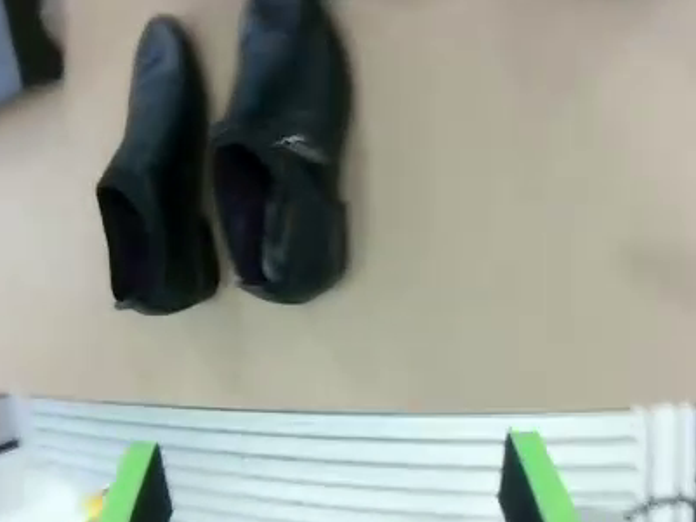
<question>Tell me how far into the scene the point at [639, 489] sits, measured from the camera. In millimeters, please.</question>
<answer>548 millimeters</answer>
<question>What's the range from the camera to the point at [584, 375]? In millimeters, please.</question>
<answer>436 millimeters</answer>
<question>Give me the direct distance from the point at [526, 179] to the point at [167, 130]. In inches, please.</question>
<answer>12 inches</answer>
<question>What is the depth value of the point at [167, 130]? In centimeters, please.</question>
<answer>52 centimeters</answer>
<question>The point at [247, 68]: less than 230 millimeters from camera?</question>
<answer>No</answer>
